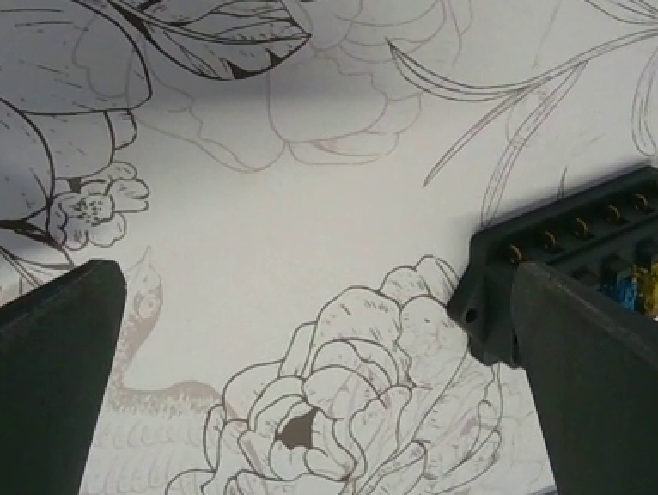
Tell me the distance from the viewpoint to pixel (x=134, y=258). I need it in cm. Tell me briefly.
Roughly 17.2 centimetres.
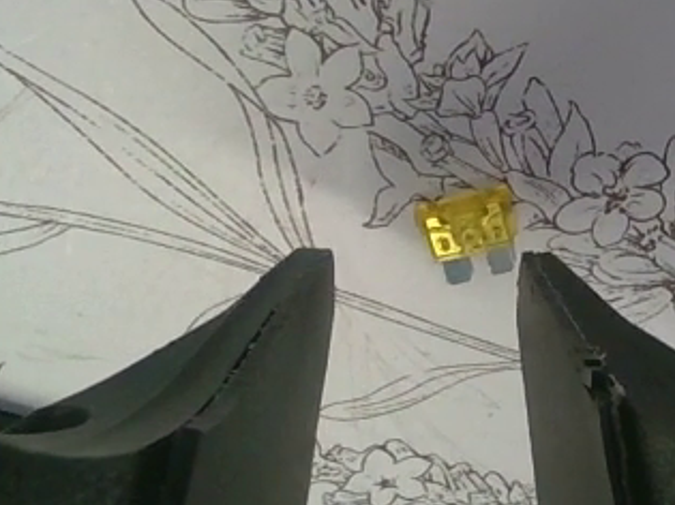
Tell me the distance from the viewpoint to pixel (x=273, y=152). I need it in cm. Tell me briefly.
Roughly 16.3 centimetres.
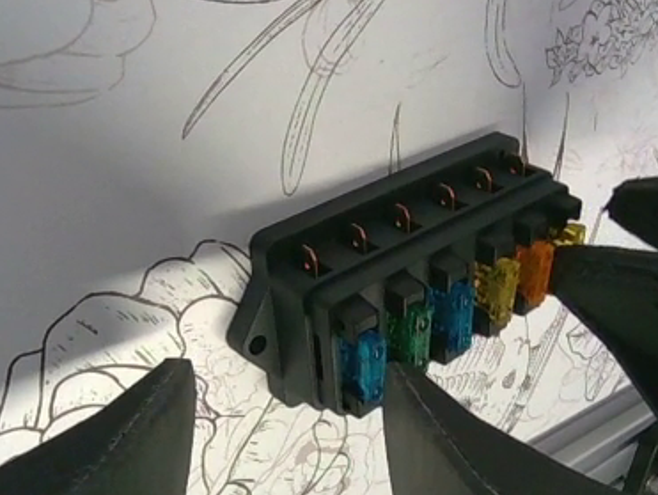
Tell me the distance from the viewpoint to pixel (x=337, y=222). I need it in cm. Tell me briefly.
Roughly 17.5 centimetres.
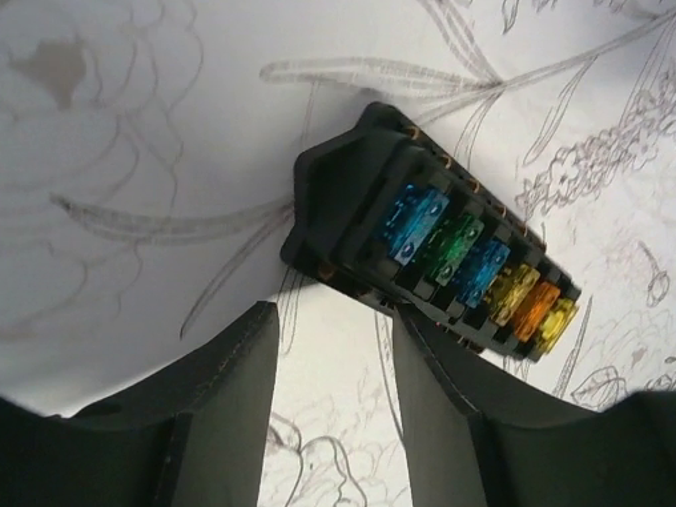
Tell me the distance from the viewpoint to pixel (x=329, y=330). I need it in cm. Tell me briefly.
Roughly 16.8 centimetres.
